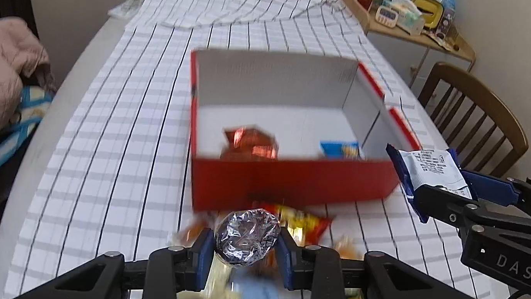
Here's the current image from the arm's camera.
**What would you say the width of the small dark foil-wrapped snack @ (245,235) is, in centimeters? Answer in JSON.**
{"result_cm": 3.0}

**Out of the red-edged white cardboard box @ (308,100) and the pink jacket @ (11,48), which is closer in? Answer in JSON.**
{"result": "red-edged white cardboard box"}

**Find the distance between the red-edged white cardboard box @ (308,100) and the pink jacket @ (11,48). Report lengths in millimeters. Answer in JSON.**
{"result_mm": 1001}

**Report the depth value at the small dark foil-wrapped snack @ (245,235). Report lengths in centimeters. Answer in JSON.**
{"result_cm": 13.8}

